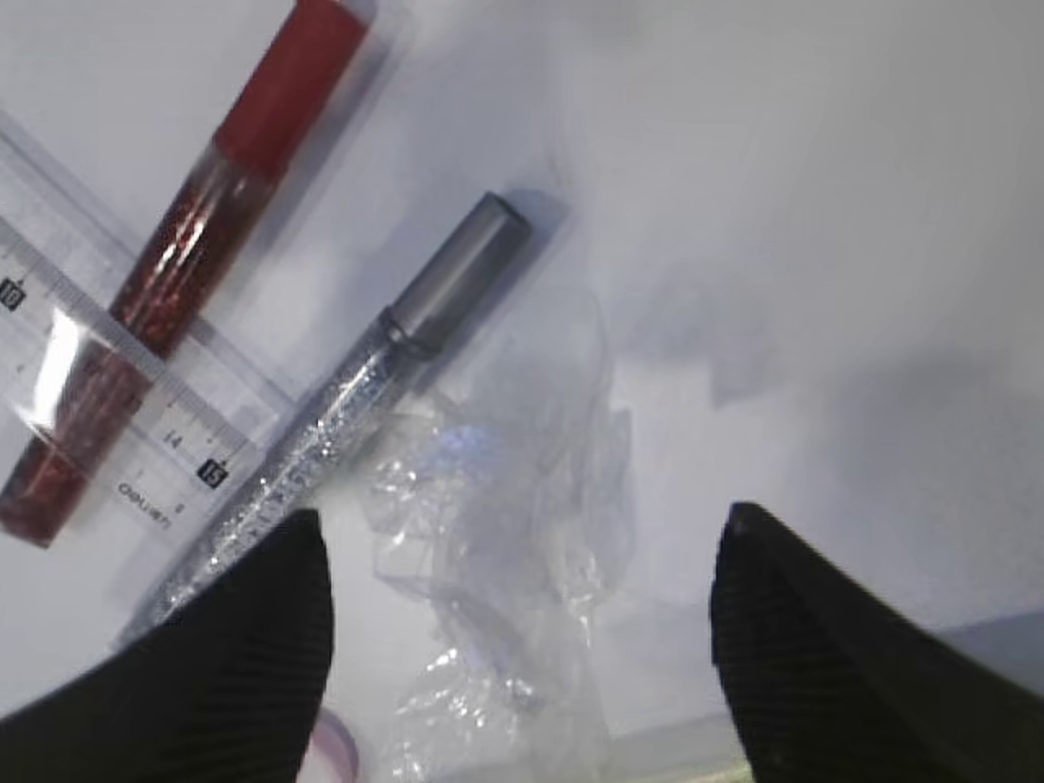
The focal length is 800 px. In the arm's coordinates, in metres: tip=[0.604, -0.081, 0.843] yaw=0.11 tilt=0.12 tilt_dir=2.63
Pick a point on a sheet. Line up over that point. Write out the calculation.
Sheet: at (491, 491)
Spot straight below the gripper: (535, 403)
Offset right in the picture ≈ -0.009 m
Offset up in the picture ≈ -0.021 m
Picture right, in the arm's axes = (cos(yaw), sin(yaw)) = (cos(0.11), sin(0.11)) = (0.994, 0.110)
Picture up, in the arm's axes = (-sin(yaw), cos(yaw)) = (-0.110, 0.994)
Move = offset right · picture right + offset up · picture up = -0.009 · (0.994, 0.110) + (-0.021) · (-0.110, 0.994) = (-0.007, -0.022) m
Goal = tip + move = (0.604, -0.081) + (-0.007, -0.022) = (0.597, -0.103) m
Length of the move = √((-0.007)² + (-0.022)²) = 0.023 m
Lined up already (within 0.02 m)? 0.023 ≥ 0.02, so no
